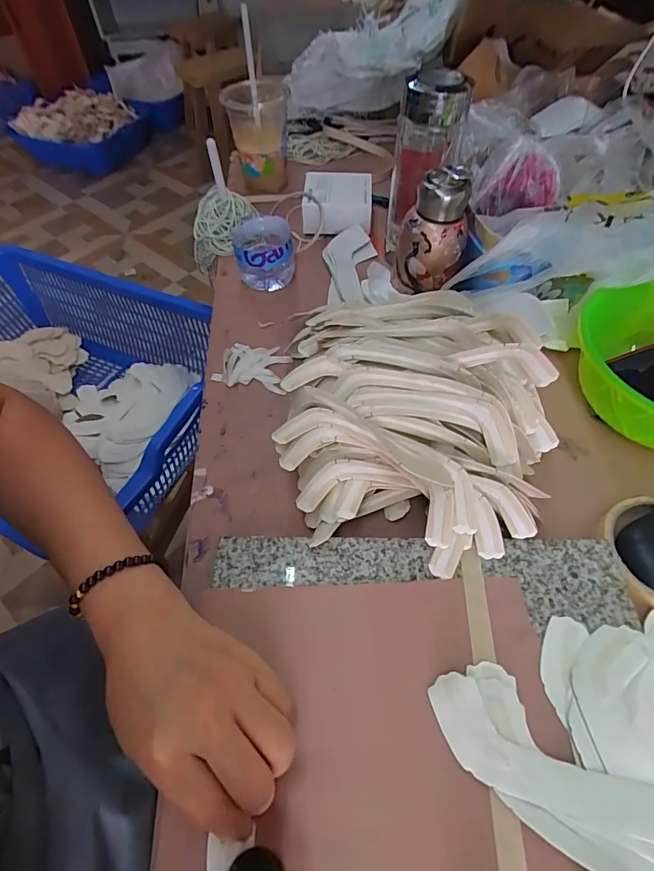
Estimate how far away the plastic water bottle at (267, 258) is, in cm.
54.8
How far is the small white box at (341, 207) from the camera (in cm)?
61.5
